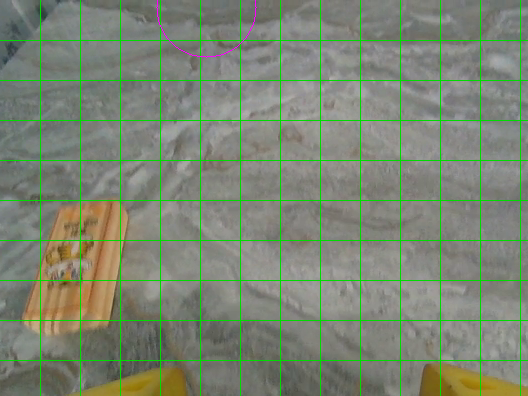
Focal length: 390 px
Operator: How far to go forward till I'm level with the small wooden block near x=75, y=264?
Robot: 2.9 inches
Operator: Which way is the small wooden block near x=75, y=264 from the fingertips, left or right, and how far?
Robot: 3.7 inches to the left
